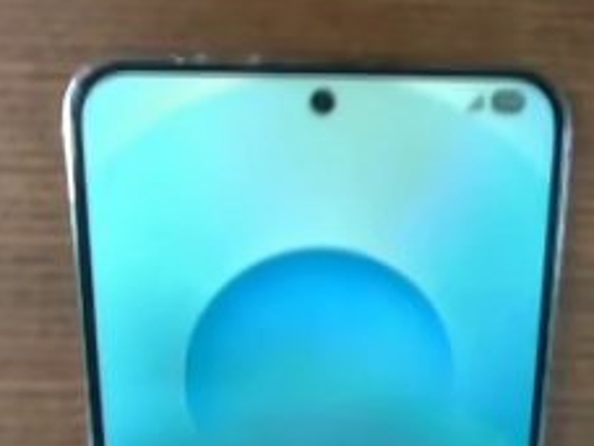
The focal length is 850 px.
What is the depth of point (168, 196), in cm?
11.9
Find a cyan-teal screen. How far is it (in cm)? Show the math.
Position in the image: (313, 423)
Edges: (100, 427), (532, 427)
Span in pixels = 532 - 100 = 432 px
Actual span ≈ 6.7 cm
Depth = focal length × actual span / span in pixels = 850 × 6.7 / 432 = 13.2 cm
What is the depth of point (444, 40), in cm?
12.5
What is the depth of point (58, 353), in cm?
13.2
